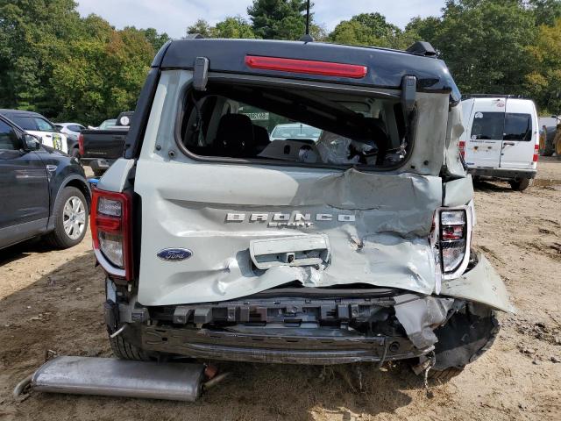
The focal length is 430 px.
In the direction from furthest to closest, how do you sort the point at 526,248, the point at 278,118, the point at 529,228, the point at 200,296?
the point at 529,228 → the point at 526,248 → the point at 278,118 → the point at 200,296

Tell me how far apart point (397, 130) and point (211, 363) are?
6.82ft

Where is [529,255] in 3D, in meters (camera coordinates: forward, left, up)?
(5.95, -3.46, -0.63)

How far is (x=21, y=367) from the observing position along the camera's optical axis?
3045 millimetres

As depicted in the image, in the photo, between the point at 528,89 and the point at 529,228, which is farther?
the point at 528,89

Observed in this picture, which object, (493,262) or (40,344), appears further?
(493,262)

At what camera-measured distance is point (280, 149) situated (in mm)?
2912

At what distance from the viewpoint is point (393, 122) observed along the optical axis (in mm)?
3109

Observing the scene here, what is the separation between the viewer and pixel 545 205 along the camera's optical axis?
9859 mm

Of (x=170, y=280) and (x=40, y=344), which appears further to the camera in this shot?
(x=40, y=344)

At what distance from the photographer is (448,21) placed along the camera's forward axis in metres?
37.6

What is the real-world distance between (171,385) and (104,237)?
942 millimetres

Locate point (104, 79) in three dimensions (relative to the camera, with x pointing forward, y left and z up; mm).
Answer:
(39750, 16324, 12172)

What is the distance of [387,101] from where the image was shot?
8.72 feet

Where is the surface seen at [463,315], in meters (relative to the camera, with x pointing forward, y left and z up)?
(2.69, -1.15, -0.66)

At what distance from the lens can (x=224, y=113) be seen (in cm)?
338

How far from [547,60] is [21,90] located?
49.4 m

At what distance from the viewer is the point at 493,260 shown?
566 cm

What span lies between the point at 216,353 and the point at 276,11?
1491 inches

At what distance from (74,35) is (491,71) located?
153 ft

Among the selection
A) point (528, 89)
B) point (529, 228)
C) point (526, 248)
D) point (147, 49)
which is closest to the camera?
point (526, 248)

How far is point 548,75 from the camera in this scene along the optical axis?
33.4 meters

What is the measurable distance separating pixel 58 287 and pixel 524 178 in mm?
10939
